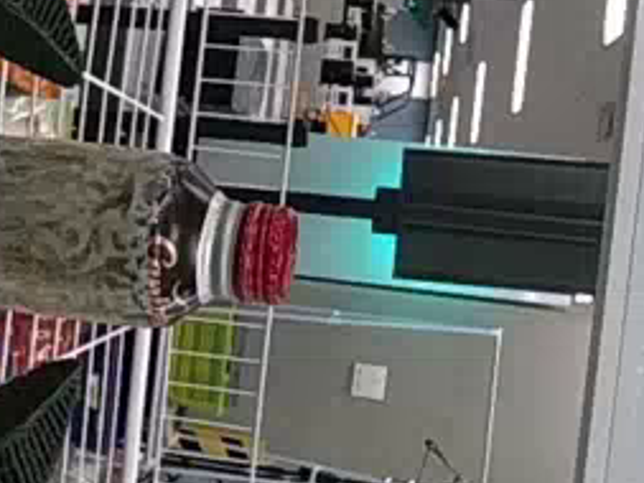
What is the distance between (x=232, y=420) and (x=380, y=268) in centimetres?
80.2

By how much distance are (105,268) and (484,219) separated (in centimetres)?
122.7

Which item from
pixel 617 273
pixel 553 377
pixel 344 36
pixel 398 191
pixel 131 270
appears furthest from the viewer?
pixel 344 36

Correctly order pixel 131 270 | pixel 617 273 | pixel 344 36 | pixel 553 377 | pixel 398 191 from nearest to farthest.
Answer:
pixel 131 270
pixel 617 273
pixel 398 191
pixel 553 377
pixel 344 36

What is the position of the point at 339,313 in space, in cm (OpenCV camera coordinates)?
(6.2, 25.9, 199.7)

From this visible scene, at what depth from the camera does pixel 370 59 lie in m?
8.89

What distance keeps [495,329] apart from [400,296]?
1.167ft

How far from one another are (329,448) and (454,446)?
44.6cm

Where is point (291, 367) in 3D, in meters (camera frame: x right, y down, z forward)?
(-0.116, 0.467, 2.068)

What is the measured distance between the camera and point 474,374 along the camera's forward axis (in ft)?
6.51

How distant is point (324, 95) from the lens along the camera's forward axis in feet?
29.22

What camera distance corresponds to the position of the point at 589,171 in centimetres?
134.4

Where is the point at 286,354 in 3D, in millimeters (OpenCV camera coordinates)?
(-135, 421, 2071)

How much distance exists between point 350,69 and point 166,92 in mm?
8887

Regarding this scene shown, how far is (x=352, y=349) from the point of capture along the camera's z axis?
6.706ft

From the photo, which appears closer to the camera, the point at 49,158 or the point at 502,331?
the point at 49,158

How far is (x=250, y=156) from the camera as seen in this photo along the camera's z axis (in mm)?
2089

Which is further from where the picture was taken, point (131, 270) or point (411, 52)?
point (411, 52)

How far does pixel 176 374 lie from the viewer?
176.2cm

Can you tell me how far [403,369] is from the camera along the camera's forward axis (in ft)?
6.63

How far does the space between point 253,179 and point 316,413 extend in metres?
0.91

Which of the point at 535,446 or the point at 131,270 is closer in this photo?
the point at 131,270

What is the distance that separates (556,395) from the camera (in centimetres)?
202.1
